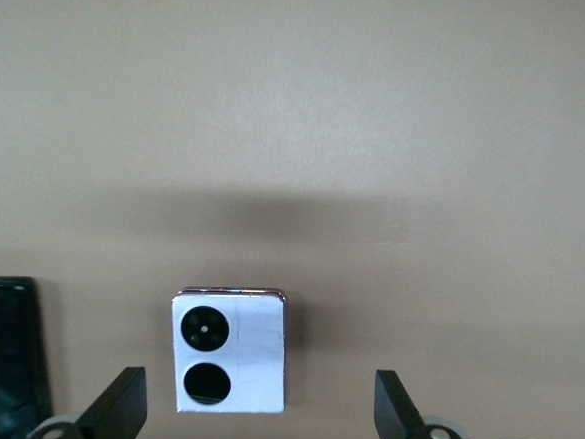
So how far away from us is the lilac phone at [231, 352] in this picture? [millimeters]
262 mm
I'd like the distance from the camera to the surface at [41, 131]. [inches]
10.1 in
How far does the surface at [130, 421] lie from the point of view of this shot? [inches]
5.2 in
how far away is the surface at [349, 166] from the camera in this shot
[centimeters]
25.9 cm
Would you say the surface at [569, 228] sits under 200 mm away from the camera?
No
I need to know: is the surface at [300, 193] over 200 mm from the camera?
Yes
